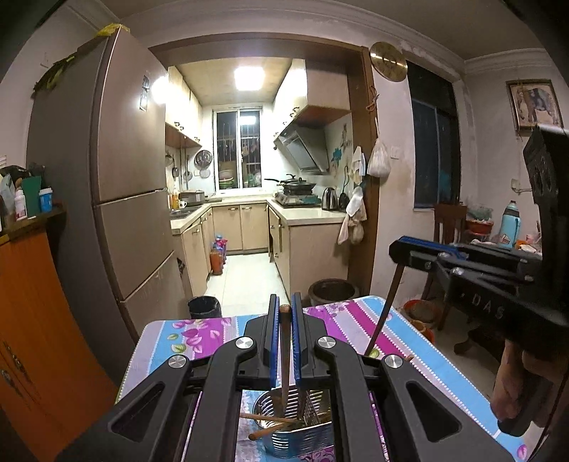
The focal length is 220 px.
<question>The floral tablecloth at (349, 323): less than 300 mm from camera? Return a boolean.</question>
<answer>False</answer>
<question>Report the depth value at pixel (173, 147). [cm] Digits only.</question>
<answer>258.7</answer>
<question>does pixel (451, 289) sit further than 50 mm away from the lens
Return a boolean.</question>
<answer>True</answer>
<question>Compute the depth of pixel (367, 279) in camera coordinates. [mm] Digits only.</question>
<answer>1580</answer>
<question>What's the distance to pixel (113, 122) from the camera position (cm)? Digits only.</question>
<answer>49.8</answer>
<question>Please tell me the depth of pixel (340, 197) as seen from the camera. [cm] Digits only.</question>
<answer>186.8</answer>
